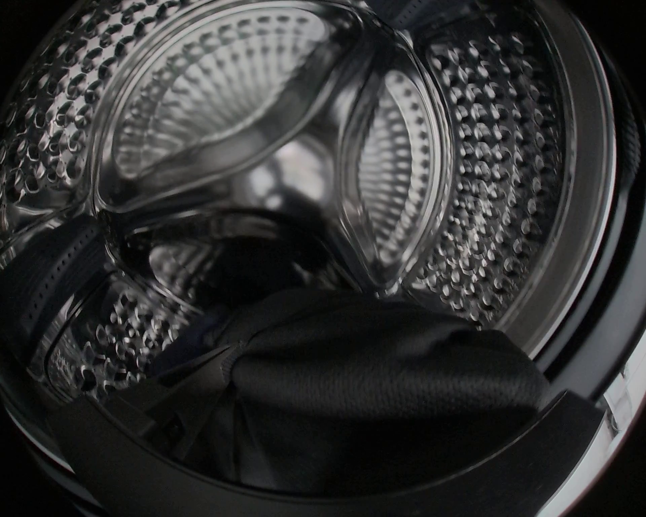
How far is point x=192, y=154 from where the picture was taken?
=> 0.137 m
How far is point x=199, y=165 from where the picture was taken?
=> 0.142 m
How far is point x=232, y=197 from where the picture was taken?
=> 0.165 m
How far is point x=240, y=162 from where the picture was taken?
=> 0.152 m
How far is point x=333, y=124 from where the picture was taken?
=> 0.157 m
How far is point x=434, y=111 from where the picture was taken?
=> 0.203 m
